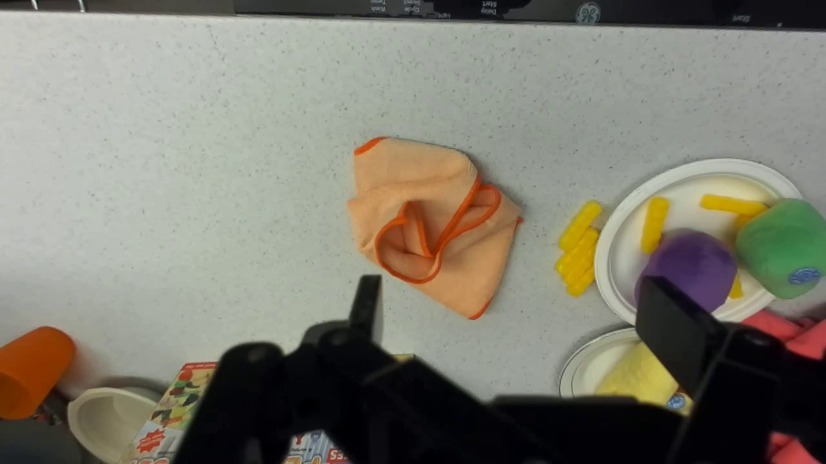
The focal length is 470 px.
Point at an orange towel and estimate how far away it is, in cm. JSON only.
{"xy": [444, 213], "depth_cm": 41.4}
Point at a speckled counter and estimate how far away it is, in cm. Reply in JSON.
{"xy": [193, 162], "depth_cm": 44.2}
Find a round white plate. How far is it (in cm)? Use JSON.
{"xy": [623, 258], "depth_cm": 44.4}
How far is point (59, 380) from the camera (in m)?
0.605
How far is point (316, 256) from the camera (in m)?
0.481
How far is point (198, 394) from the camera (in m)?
0.524
